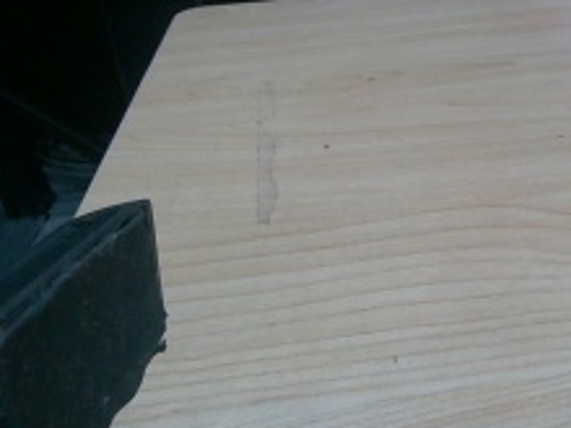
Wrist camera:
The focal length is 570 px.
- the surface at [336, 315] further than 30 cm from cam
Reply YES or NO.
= NO
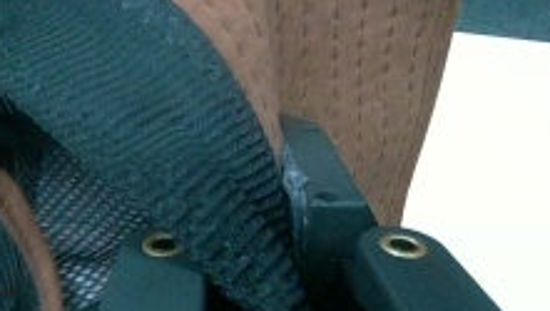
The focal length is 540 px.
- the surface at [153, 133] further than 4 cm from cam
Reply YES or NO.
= YES
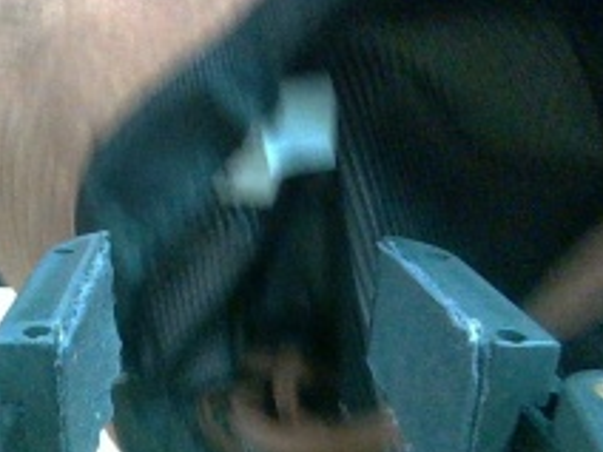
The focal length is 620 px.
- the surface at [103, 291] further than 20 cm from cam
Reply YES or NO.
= NO
